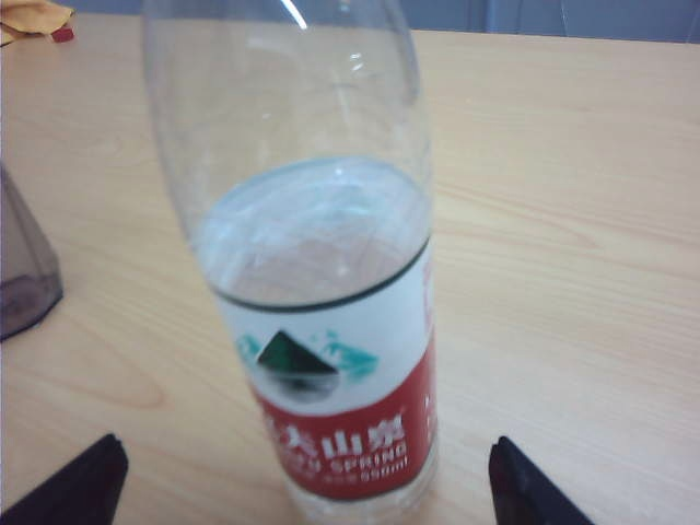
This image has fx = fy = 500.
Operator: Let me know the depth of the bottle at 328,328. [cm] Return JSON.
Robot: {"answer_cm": 11.0}
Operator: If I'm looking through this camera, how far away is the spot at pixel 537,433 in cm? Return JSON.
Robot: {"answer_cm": 21.5}
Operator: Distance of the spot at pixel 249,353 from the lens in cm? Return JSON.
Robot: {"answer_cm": 12.3}
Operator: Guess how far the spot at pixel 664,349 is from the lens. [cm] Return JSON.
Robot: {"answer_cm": 24.1}
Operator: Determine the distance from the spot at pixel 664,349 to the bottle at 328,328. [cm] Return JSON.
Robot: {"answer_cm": 20.5}
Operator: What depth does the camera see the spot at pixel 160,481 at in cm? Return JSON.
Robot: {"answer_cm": 21.7}
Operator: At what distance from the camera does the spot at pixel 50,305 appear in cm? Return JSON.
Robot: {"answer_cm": 30.8}
